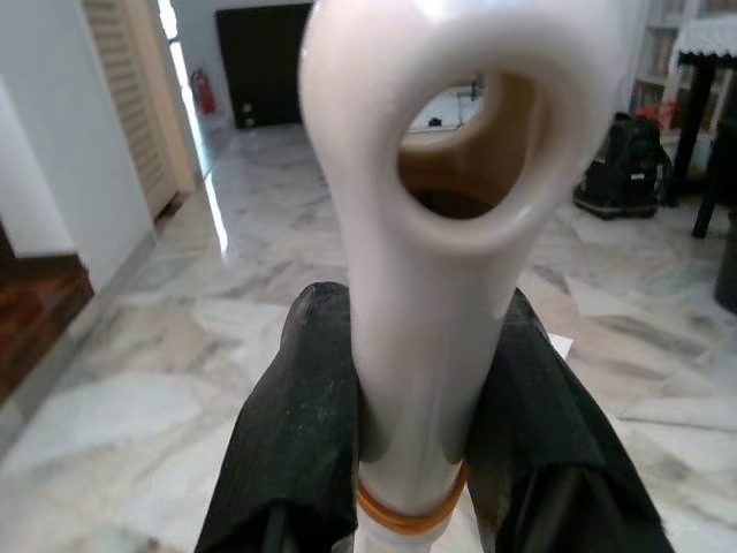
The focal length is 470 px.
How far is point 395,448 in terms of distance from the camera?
0.075m

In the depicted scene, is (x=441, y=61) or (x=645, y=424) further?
(x=645, y=424)

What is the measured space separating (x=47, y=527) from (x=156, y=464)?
203 mm

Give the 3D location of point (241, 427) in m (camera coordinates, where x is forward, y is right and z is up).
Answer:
(0.074, -0.021, -0.025)

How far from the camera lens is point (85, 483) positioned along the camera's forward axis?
3.173ft

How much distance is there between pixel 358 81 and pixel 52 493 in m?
1.208

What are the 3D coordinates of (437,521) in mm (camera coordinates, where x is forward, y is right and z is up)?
(99, 14, -53)

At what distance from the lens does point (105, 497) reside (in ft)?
3.084

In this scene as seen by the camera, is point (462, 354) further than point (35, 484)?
No

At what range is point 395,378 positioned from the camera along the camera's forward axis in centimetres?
6.4

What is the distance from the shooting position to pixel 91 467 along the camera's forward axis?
0.999 m

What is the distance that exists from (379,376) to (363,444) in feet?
0.061

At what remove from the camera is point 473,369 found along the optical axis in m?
0.064

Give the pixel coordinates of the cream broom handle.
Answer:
(432, 288)

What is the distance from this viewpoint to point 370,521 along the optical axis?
9.1cm

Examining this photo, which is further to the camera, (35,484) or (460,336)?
(35,484)

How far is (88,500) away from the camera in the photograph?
36.80 inches
